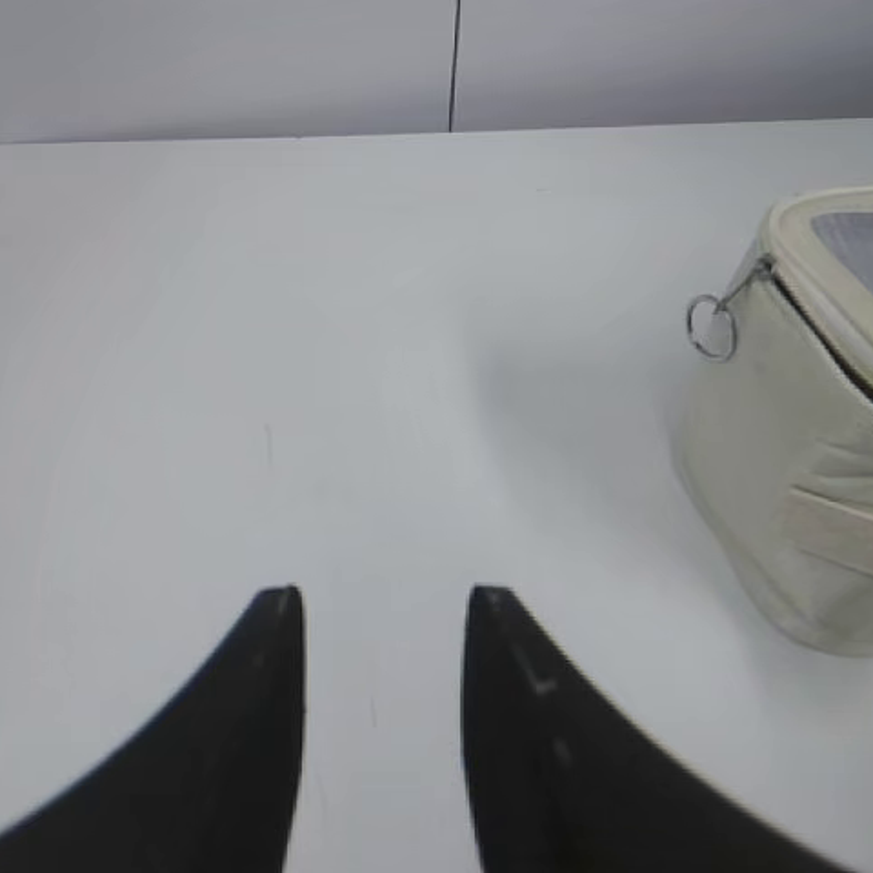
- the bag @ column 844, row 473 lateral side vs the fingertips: Right.
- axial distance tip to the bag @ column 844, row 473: 20 cm.
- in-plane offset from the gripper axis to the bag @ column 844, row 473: 17 cm right and 6 cm down.
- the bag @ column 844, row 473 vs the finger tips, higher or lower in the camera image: Higher.
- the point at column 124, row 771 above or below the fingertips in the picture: Below.
